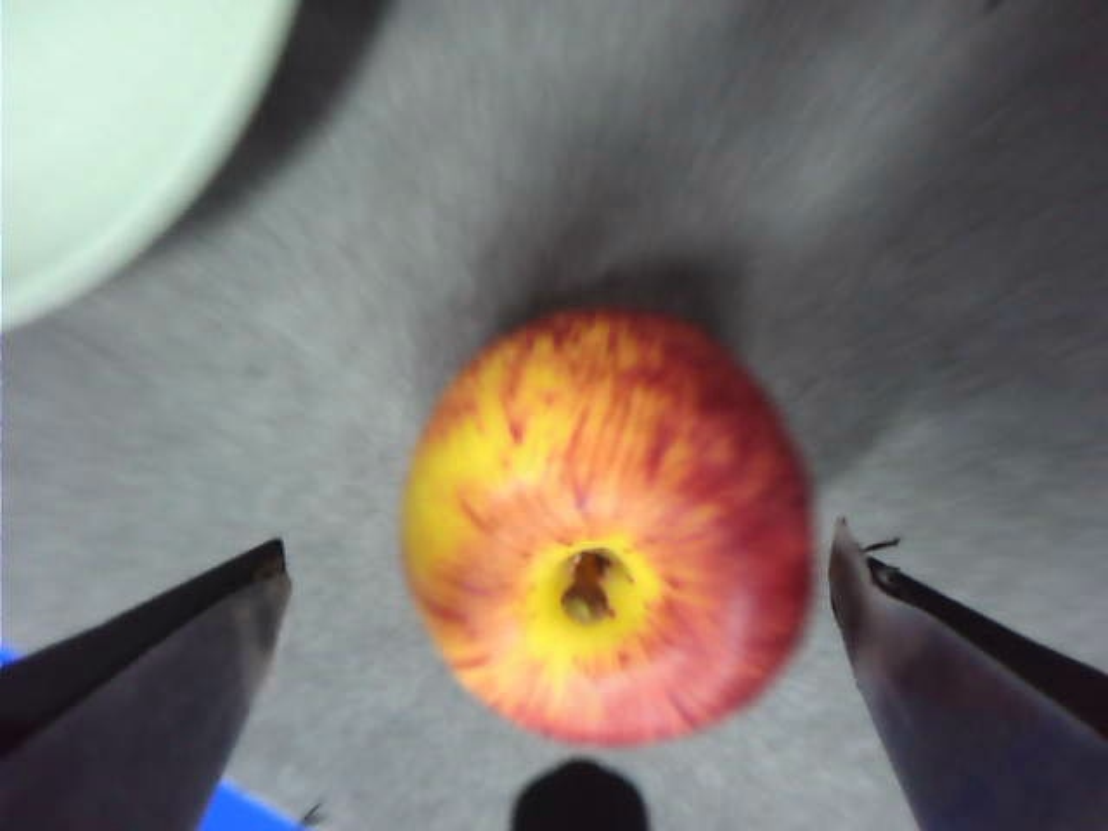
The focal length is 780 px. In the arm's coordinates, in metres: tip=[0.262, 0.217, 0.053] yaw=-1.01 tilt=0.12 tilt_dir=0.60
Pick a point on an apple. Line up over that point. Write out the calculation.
Apple: pixel (606, 532)
Where the gripper would land: (567, 563)
Offset right in the image: about 0.005 m
Offset up in the image: about 0.013 m
Image right, in the arm's axes = (cos(yaw), sin(yaw)) = (cos(-1.01), sin(-1.01)) = (0.532, -0.847)
Image up, in the arm's axes = (-sin(yaw), cos(yaw)) = (0.847, 0.532)
Move = offset right * image right + offset up * image up = 0.005 * (0.532, -0.847) + 0.013 * (0.847, 0.532) = (0.014, 0.003) m
Goal = tip + move = (0.262, 0.217) + (0.014, 0.003) = (0.276, 0.220) m
Distance to move = sqrt(0.014^2 + 0.003^2) = 0.014 m
Lined up before the move (within 0.02 m)? 0.014 < 0.02, so yes
